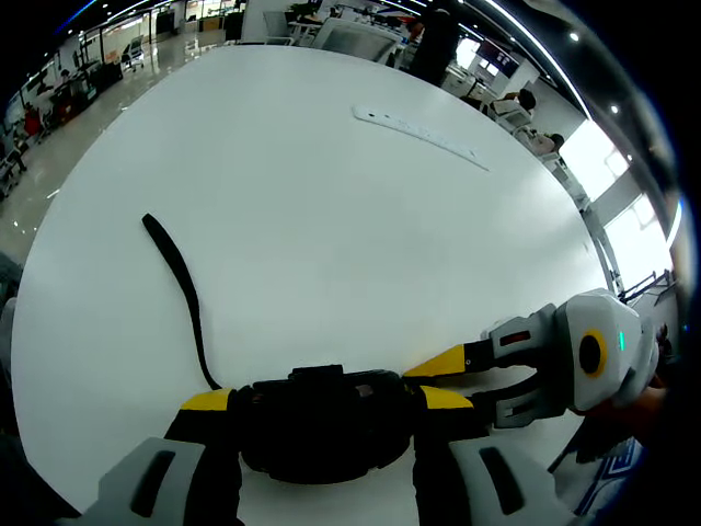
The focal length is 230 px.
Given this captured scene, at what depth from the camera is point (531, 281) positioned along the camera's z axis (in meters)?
0.263

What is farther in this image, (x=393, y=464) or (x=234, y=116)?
(x=234, y=116)

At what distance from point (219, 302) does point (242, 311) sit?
1.9 cm

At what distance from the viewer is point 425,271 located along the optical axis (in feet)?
0.682

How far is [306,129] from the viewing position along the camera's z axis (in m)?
0.252

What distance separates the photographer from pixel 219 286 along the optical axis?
157 millimetres

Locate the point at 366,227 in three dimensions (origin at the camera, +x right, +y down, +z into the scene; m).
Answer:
(0.029, -0.047, 0.210)

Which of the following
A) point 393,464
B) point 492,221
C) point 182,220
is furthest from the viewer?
point 492,221

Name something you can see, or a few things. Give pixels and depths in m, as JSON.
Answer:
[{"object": "white table", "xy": [329, 197], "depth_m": 0.213}, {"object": "tape measure", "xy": [318, 427], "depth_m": 0.073}, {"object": "white power strip", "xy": [421, 129], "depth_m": 0.338}]

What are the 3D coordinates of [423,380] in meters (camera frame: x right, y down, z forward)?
(0.070, 0.080, 0.160)

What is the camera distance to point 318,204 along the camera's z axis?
206 mm

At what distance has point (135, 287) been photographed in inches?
5.35

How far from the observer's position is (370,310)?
0.179 meters

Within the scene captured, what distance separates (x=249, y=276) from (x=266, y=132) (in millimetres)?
192

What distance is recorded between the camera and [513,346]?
0.127 meters

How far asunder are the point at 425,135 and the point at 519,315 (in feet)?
1.082

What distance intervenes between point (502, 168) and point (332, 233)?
51.2cm

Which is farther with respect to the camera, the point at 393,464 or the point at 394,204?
the point at 394,204
